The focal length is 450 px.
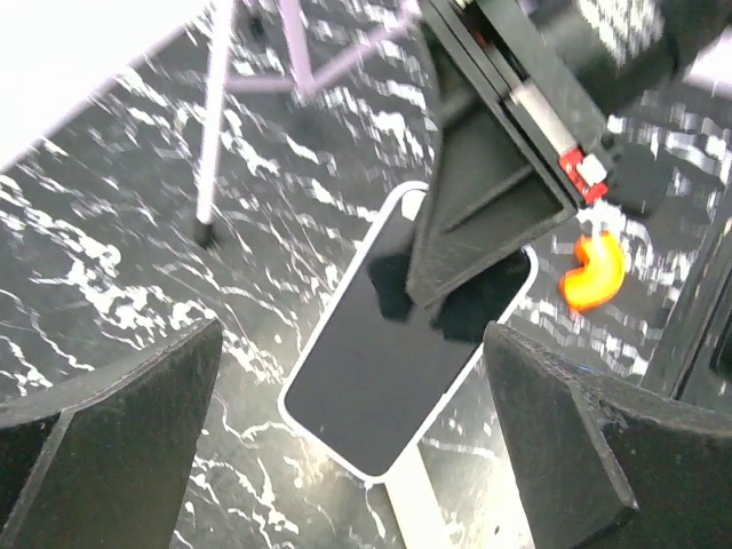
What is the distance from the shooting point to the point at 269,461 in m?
0.37

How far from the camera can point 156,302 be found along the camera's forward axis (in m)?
0.44

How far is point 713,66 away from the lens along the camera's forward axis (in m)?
0.53

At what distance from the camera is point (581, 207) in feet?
0.55

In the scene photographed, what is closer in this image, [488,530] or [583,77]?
[583,77]

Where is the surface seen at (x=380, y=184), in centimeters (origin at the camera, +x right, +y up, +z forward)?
(2.5, 10.2, 49.1)

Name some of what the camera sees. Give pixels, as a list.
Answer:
- lavender phone case [283, 403]

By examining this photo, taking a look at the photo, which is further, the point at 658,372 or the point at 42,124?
the point at 42,124

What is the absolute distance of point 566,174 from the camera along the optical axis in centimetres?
16.4

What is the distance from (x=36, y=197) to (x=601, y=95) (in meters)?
0.57

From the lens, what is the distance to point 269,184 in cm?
49.9

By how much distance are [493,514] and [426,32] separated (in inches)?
13.42

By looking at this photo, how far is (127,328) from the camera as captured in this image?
0.43m

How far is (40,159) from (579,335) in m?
0.63

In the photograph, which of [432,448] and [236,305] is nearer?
[432,448]

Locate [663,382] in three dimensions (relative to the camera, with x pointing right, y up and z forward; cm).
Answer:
(26.8, -9.1, 38.8)

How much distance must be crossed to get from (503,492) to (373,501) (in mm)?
104

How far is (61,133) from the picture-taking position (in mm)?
549
